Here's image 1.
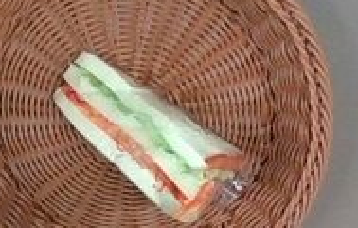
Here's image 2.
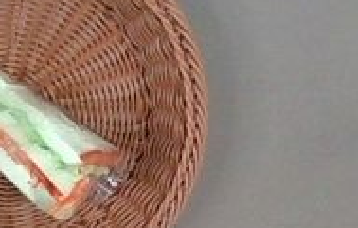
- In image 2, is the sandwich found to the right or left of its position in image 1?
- Left
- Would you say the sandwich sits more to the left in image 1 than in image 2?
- No
